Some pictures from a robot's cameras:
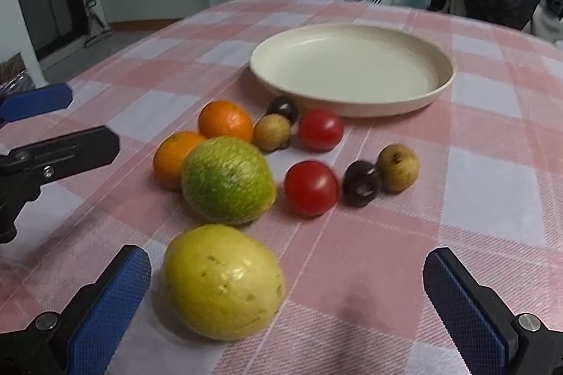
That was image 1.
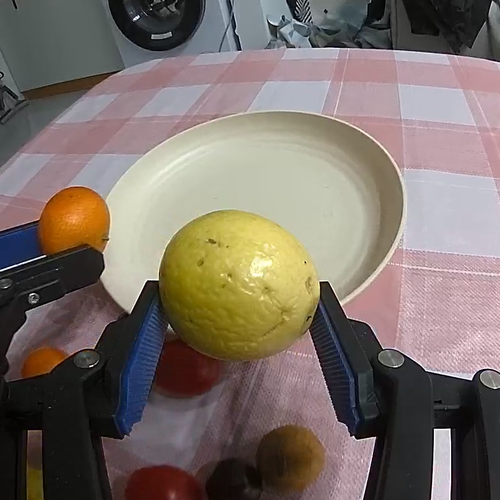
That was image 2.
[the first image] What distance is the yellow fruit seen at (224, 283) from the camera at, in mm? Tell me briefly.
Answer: Maybe 110 mm.
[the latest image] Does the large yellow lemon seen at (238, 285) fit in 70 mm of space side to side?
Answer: Yes.
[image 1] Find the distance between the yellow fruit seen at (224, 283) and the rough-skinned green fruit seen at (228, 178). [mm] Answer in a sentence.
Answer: I'd say 59 mm.
